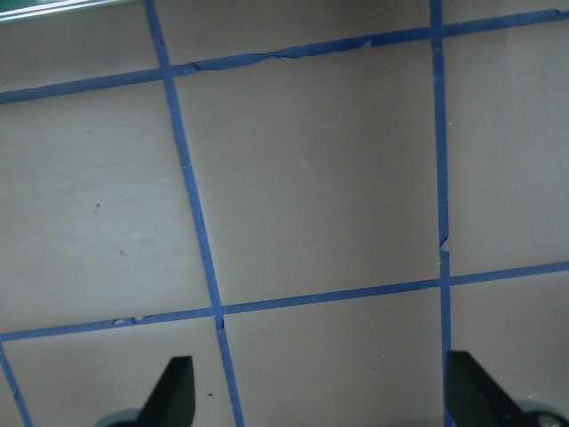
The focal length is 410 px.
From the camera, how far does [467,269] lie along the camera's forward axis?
1.401 ft

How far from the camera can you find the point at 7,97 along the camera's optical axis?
1.216 ft

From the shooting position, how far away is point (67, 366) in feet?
1.496

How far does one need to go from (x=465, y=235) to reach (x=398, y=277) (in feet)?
0.259

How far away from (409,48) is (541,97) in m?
0.133

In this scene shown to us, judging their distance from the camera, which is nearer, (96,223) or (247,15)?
(247,15)

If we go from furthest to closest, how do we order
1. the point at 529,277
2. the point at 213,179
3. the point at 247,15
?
1. the point at 529,277
2. the point at 213,179
3. the point at 247,15

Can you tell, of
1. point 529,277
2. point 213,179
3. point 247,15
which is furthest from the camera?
point 529,277

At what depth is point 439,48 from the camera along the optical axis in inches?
14.29

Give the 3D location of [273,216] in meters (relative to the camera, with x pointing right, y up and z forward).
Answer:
(-0.015, -0.004, 0.407)

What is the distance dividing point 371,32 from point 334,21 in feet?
0.109

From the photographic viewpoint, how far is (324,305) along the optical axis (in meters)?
0.437

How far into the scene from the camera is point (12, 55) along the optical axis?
0.360 meters

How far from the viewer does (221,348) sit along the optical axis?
0.451 metres

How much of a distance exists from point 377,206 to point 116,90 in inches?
10.49

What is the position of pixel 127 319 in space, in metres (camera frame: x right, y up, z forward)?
(-0.172, -0.114, 0.440)

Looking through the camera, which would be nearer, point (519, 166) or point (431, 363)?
point (519, 166)

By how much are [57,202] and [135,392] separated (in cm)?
23.1

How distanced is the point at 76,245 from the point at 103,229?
0.114 feet

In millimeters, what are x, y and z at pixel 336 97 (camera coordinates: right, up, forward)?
(44, 105, 374)

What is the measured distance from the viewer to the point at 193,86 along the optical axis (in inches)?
14.57

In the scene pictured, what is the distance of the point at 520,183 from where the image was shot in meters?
0.401

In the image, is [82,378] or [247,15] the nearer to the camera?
[247,15]
